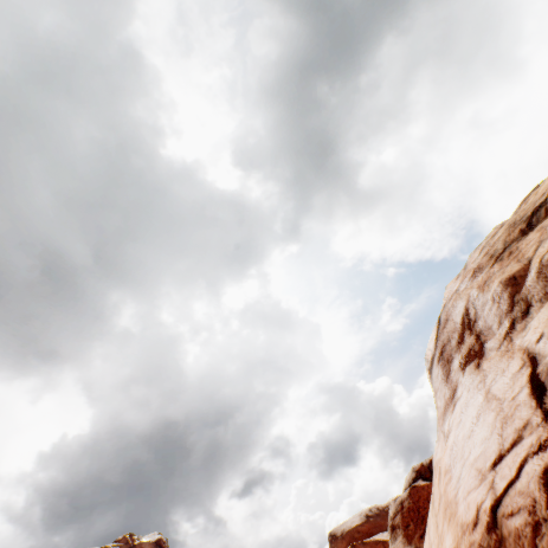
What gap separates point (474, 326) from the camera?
422 inches

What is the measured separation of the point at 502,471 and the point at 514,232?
28.5 ft

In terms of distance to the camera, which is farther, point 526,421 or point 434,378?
point 434,378

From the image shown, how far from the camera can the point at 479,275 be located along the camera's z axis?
12.0 m

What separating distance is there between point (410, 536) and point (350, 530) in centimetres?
6549

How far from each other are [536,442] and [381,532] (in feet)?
261

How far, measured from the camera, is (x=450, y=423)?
9672mm

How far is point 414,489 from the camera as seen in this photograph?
17273mm

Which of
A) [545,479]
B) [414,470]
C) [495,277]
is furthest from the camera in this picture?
[414,470]

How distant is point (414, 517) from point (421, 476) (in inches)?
117

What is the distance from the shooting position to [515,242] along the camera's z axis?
11.5 m

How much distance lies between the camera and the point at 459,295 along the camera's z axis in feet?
41.4

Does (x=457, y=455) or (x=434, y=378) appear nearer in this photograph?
(x=457, y=455)

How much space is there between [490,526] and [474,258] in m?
11.3

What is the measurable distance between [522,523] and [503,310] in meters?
5.84

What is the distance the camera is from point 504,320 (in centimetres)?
940

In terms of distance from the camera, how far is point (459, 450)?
8.04 m

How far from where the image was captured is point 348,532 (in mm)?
67574

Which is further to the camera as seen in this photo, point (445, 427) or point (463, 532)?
point (445, 427)

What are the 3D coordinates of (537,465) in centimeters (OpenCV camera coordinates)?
(399, 291, 523)

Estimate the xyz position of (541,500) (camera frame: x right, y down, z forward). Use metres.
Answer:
(3.77, 3.20, 4.83)

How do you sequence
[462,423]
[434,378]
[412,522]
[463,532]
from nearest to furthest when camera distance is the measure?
[463,532], [462,423], [434,378], [412,522]

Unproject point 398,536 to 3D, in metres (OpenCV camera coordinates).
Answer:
(5.50, 11.65, 15.35)
